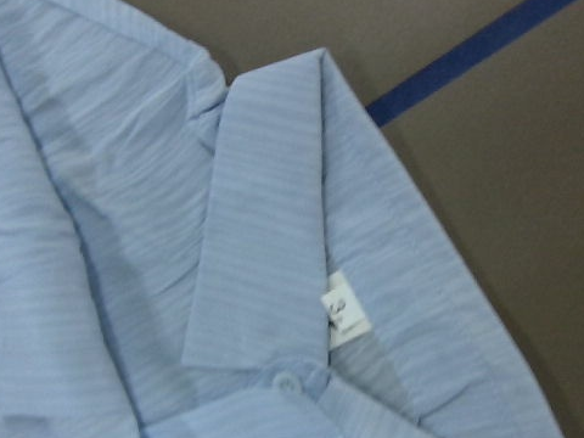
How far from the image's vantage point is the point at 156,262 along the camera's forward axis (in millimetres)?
235

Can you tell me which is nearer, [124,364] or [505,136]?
[505,136]

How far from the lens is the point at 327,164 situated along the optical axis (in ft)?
0.697

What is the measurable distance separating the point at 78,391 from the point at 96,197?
82 millimetres

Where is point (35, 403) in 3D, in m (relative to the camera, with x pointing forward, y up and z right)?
(0.247, -0.080, -0.110)

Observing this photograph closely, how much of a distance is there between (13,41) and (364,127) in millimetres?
170

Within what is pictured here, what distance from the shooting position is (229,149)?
223 millimetres

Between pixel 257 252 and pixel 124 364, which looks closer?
pixel 257 252

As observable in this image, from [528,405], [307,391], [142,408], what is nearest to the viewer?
[528,405]

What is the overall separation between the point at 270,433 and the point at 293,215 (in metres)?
0.086

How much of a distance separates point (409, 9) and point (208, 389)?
0.543ft

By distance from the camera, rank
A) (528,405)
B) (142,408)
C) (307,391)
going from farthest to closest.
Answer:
(142,408), (307,391), (528,405)

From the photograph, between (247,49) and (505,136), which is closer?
(505,136)

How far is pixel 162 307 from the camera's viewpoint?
23.4 centimetres

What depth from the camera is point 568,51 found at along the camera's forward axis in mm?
190

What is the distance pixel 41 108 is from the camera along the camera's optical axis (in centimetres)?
25.7

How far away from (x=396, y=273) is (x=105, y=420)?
13.7 centimetres

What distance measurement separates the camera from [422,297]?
0.665 feet

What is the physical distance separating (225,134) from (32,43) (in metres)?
0.108

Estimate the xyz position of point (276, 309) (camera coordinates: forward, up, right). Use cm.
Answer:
(21.6, -3.5, -0.6)

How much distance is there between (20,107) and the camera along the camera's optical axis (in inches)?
10.27

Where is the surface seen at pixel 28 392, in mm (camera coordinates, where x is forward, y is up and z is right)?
(248, -75, -114)

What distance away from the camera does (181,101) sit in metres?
0.234
